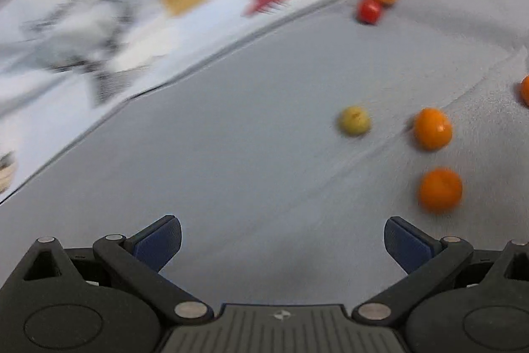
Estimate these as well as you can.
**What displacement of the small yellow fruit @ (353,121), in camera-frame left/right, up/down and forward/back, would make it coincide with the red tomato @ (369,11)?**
Right: 1.6 inches, up: 5.4 inches and forward: 2.6 inches.

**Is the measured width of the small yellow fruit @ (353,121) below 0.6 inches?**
No.

